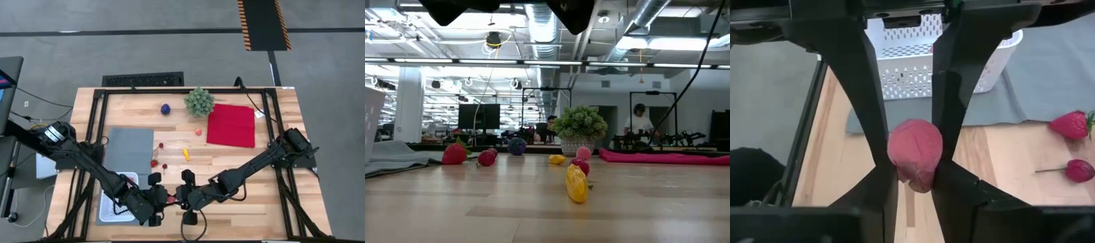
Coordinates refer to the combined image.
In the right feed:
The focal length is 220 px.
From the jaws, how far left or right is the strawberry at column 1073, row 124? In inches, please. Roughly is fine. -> 7 in right
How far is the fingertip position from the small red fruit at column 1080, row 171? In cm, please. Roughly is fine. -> Roughly 21 cm
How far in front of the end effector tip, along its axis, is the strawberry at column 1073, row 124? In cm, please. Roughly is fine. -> Roughly 13 cm
